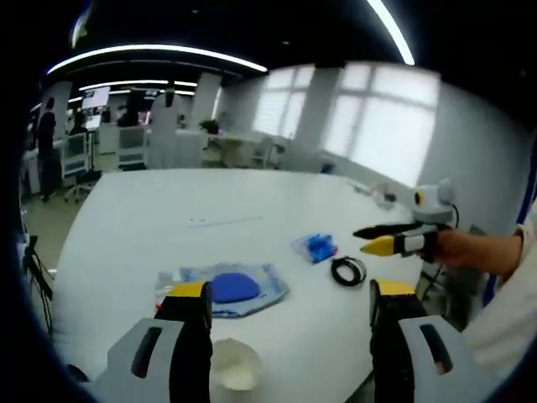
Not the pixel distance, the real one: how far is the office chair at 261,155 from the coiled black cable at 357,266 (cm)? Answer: Approximately 296.5 cm.
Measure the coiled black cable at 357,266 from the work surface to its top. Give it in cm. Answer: Approximately 2.0 cm.
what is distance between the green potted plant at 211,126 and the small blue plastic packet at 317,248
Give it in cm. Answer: Approximately 344.2 cm.
